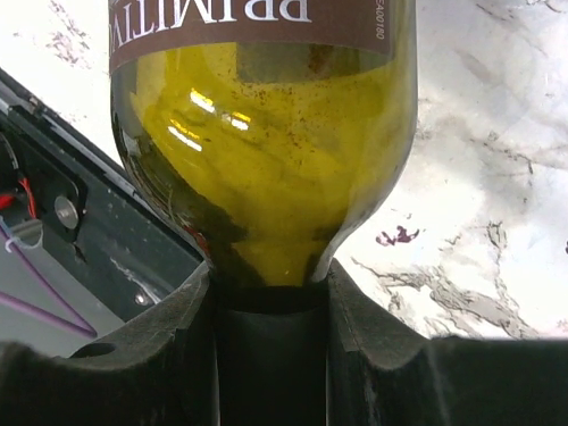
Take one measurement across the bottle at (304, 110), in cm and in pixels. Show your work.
Physical size ~ 7.3 cm
Edge pixels: (113, 110), (415, 110)
Size in pixels = 415 - 113 = 302 px
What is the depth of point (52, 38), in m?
0.329
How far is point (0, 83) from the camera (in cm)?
38.9
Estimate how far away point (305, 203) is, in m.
0.097
